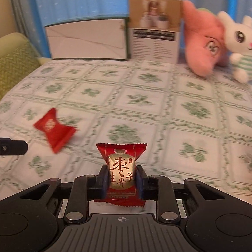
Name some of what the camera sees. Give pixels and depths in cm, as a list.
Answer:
- gold-labelled red snack [121,171]: 12.8 cm

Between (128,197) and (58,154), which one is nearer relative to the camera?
(128,197)

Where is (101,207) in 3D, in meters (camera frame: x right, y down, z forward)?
(-0.027, 0.091, 0.165)

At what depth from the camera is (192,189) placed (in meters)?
0.074

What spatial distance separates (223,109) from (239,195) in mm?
169

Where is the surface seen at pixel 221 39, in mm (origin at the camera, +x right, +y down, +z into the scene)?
(251, -228, 330)

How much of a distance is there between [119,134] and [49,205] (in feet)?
0.601

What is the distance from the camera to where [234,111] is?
264 millimetres

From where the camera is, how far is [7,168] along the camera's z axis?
20.2cm

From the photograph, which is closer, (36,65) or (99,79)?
(99,79)

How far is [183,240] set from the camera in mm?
42

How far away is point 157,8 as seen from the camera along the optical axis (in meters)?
0.323

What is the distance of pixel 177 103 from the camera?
284mm

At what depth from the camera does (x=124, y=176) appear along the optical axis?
0.126 meters

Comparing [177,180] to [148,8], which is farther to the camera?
[148,8]

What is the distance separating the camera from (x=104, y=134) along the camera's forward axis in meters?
0.244

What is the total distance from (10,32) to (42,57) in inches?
21.13

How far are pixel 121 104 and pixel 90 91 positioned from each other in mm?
82
